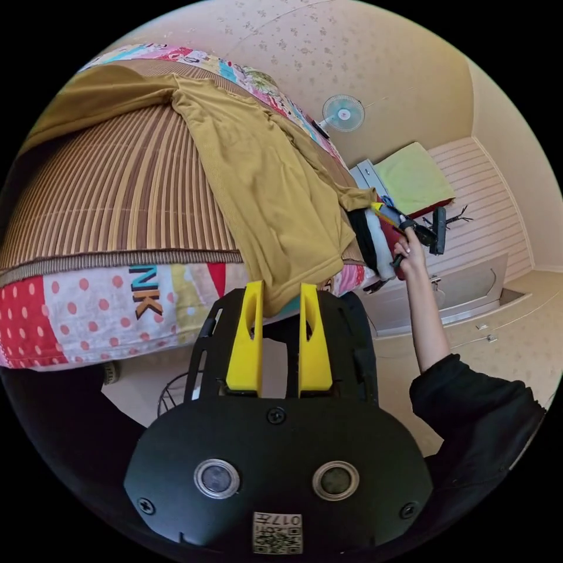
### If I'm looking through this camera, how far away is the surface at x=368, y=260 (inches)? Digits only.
26

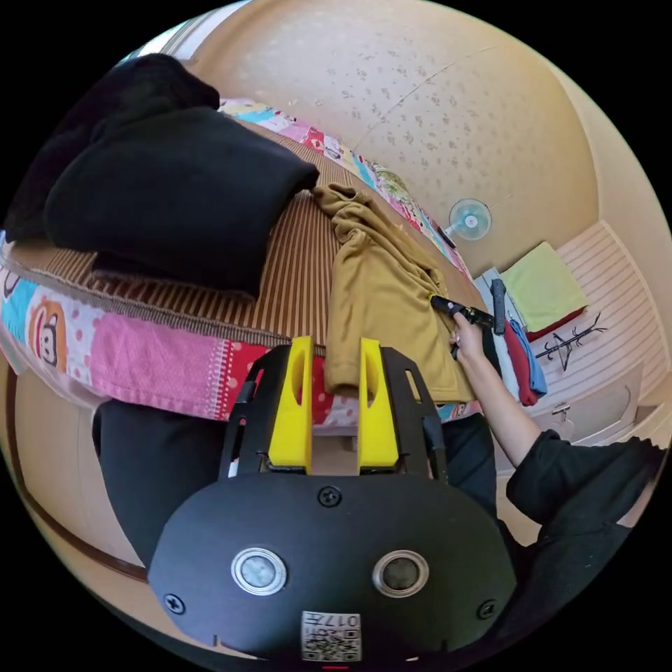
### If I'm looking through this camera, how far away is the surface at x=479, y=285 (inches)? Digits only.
85

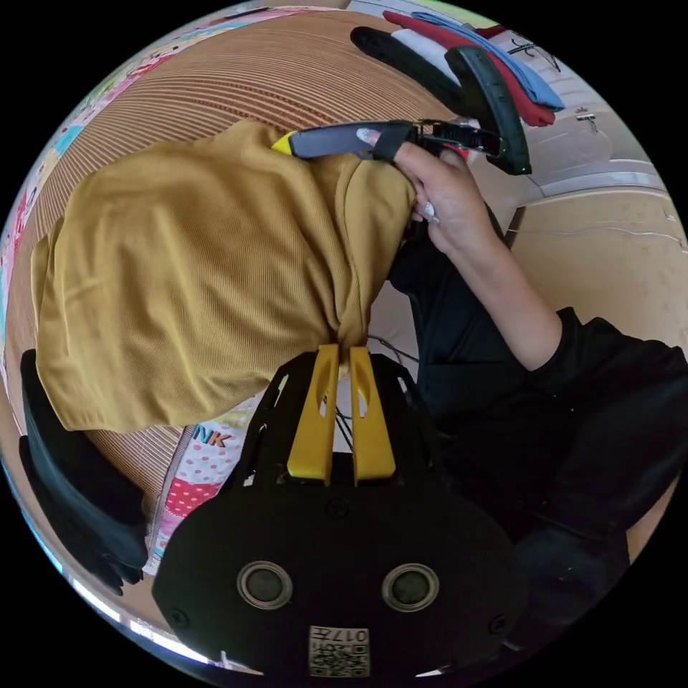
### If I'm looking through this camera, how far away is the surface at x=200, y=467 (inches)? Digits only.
8

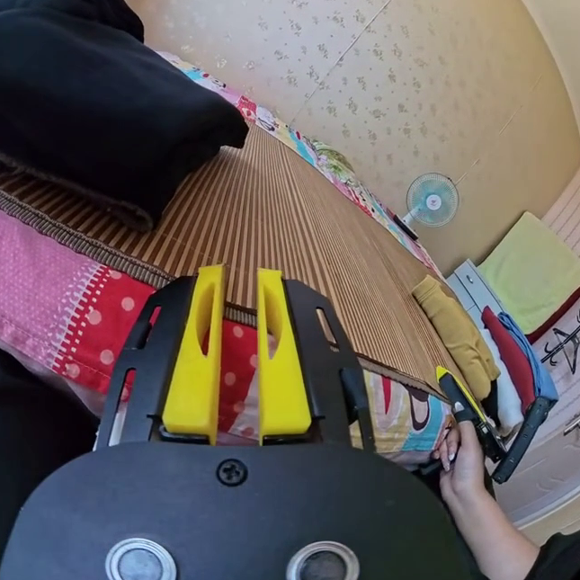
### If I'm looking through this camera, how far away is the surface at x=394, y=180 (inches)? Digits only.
73

